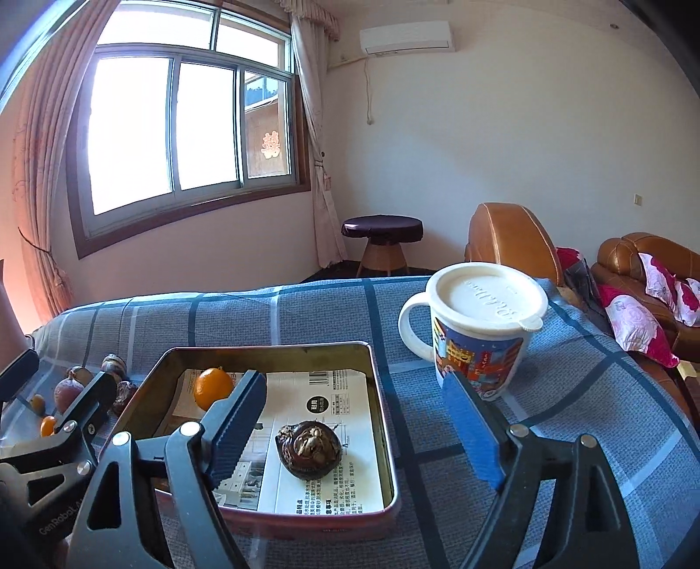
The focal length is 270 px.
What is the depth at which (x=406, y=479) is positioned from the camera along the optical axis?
152mm

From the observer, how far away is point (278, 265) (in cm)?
194.2

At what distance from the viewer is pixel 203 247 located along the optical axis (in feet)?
4.350

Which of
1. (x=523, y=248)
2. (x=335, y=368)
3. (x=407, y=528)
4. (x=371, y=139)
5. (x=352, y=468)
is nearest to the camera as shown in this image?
(x=407, y=528)

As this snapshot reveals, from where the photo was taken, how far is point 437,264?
2.320 m

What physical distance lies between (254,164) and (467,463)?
2035mm

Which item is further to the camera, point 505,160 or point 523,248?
point 505,160

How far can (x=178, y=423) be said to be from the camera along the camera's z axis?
18.9 centimetres

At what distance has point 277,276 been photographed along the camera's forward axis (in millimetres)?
1957

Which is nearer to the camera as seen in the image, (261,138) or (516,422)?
(516,422)

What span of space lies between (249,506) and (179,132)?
168.6 centimetres

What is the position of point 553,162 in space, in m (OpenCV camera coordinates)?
(1.628, -1.130, 1.503)

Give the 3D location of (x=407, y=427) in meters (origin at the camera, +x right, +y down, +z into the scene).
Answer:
(0.044, 0.101, 0.196)

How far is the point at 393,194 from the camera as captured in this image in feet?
7.218

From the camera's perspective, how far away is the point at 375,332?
27.2 cm

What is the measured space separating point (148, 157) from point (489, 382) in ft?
5.254

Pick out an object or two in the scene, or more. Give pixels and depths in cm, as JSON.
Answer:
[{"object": "lidded white mug", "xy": [481, 333], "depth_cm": 16.1}, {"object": "dark fruit", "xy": [309, 449], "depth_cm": 15.0}]

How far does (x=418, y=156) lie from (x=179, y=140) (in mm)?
1795
